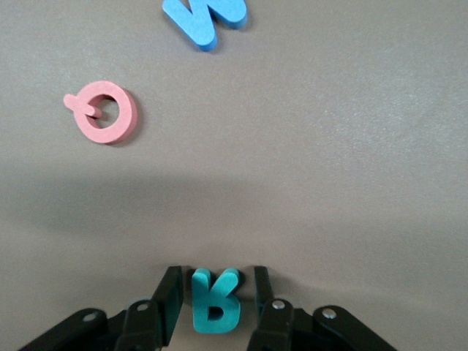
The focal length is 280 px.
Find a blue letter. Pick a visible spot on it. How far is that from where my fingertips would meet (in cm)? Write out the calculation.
Where the fingertips would meet: at (217, 279), depth ≈ 16.4 cm
Blue letter: at (216, 307), depth ≈ 15.7 cm
Forward = object depth - fingertip depth = 15.7 - 16.4 = -0.7 cm
Right of the fingertips ≈ 0.0 cm
Down from the fingertips ≈ 1.3 cm
Straight-line distance = √(forward² + right² + down²) = √((-0.7)² + 0.0² + 1.3²) = 1.5 cm
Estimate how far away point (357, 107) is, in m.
0.146
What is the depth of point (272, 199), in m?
0.153
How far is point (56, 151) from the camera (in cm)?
16.1
